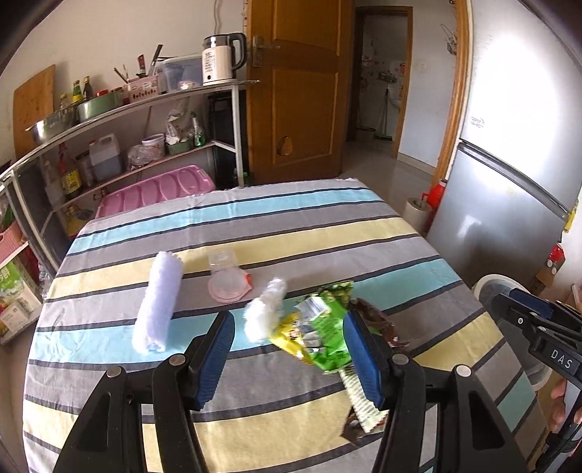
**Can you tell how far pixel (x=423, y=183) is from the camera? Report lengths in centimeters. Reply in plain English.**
Looking through the camera, pixel (x=423, y=183) is about 187.8 cm away.

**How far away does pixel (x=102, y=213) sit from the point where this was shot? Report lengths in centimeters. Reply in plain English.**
The camera sees pixel (x=102, y=213) at a depth of 71.7 cm.

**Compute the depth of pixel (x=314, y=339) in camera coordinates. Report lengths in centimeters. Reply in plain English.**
The range from the camera to pixel (x=314, y=339) is 16.1 cm.

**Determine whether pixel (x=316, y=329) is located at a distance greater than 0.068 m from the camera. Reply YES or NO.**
YES

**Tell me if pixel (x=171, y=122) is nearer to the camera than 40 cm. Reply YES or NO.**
NO

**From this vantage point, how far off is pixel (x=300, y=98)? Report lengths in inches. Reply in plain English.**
Pixel (x=300, y=98) sits 45.9 in from the camera.

